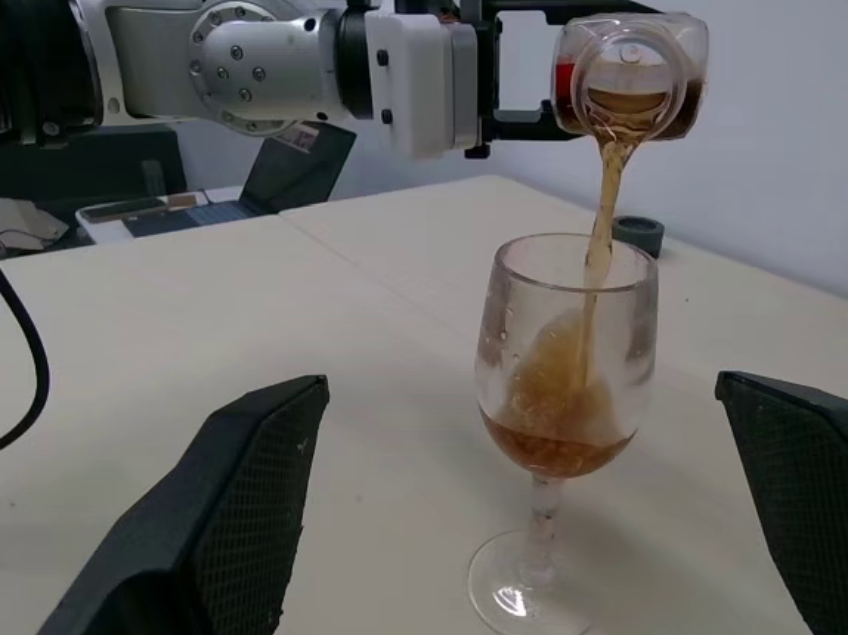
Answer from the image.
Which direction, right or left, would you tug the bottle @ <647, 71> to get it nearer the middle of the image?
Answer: Left
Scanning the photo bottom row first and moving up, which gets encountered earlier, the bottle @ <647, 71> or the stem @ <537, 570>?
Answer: The stem
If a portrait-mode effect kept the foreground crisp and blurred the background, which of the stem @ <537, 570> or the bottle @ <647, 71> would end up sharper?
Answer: The bottle
